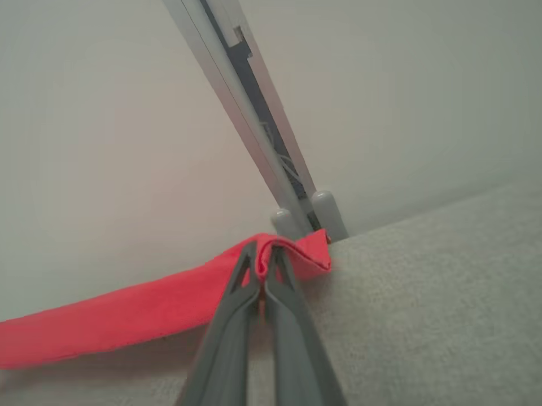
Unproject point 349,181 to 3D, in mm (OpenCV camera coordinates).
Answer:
(100, -27, 365)

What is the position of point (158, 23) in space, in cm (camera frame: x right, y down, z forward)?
(-12.8, -20.5, 32.6)

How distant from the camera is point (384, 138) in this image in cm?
34.3

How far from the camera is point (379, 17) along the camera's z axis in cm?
31.0

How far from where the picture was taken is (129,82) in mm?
347

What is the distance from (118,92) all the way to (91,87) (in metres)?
0.038

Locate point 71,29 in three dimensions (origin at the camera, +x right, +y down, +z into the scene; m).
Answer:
(-0.236, -0.207, 0.328)

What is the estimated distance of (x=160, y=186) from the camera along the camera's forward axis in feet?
1.353

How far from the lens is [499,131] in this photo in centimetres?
32.9

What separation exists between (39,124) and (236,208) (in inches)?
11.89

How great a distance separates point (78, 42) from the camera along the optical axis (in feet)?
1.100

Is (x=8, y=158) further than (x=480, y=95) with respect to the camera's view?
Yes

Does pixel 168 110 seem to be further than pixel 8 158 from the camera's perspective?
No

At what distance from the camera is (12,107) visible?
373 millimetres

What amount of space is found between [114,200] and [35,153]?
0.130 metres

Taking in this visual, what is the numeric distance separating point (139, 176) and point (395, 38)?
362 mm

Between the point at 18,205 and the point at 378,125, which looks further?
the point at 18,205

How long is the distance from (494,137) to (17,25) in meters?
0.577

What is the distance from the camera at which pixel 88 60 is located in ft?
1.129

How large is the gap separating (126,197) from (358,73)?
360 millimetres

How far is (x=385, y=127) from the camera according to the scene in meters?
0.339
